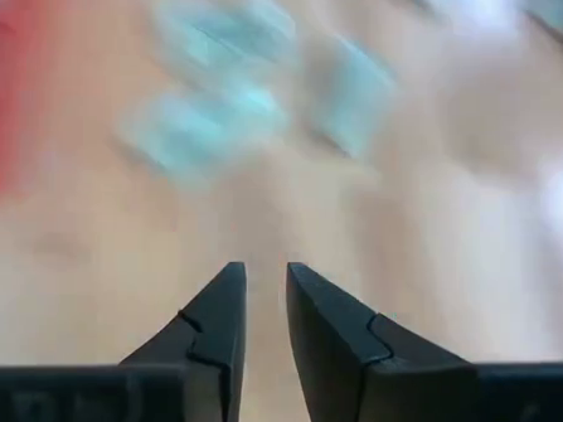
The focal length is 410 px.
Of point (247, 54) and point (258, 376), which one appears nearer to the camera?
point (258, 376)

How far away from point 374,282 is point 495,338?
60 millimetres

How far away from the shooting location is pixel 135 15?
0.583 feet

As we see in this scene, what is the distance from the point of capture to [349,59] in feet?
0.65

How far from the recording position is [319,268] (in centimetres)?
17.6

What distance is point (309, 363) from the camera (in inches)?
3.47

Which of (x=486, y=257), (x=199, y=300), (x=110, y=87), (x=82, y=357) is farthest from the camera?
(x=486, y=257)

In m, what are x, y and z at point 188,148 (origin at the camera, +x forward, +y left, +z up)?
(0.165, 0.038, 0.026)

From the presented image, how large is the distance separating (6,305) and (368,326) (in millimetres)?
139

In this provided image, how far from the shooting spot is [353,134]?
192 millimetres

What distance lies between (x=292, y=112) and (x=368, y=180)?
4.5 centimetres

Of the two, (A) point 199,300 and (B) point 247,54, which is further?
(B) point 247,54

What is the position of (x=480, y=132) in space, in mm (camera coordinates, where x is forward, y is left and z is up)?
(207, -94, 37)

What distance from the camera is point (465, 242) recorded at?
19.4cm

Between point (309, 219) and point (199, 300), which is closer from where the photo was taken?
point (199, 300)

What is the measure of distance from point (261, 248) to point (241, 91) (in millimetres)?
68

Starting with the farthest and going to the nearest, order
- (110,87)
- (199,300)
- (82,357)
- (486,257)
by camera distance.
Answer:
(486,257)
(110,87)
(82,357)
(199,300)

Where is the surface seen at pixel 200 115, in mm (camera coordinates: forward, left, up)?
(168, 34, 40)

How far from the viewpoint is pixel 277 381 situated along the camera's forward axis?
6.44 inches

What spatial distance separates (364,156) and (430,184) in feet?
0.11

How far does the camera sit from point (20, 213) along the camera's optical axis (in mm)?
151

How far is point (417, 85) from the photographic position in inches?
8.05

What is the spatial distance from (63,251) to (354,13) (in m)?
0.17
